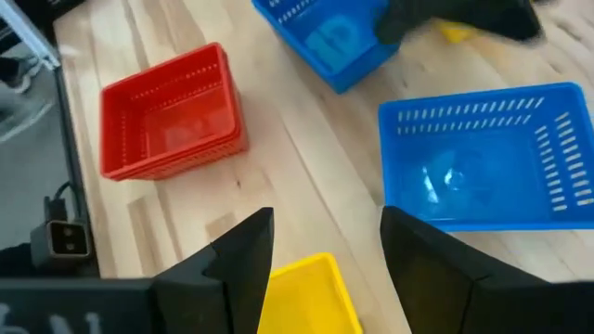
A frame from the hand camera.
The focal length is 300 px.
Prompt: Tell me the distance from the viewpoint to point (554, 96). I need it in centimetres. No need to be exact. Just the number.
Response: 25

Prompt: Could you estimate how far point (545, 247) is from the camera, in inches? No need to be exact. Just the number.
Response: 10

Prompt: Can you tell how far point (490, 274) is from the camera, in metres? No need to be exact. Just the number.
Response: 0.06

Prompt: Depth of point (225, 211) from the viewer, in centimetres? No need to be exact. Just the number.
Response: 35

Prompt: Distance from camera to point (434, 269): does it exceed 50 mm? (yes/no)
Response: yes

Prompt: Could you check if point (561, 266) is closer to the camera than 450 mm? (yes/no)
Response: yes

